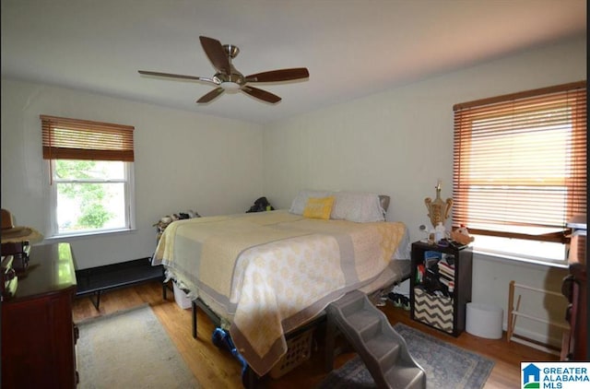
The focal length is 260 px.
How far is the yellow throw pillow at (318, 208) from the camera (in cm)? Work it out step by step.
Opposite edges: (304, 207), (333, 207)
Physical size: about 35.1 cm
Size in the image = 333 - 304 = 29 px
Distance from the camera = focal length * physical size / size in the image = 260 * 35.1 / 29 = 314.7 cm
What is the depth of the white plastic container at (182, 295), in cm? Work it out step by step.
Opposite edges: (172, 284), (191, 306)
Physical size: about 31.2 cm
Size in the image = sqrt((191 - 172)^2 + (306 - 284)^2) = 29 px
Distance from the camera = focal length * physical size / size in the image = 260 * 31.2 / 29 = 279.7 cm
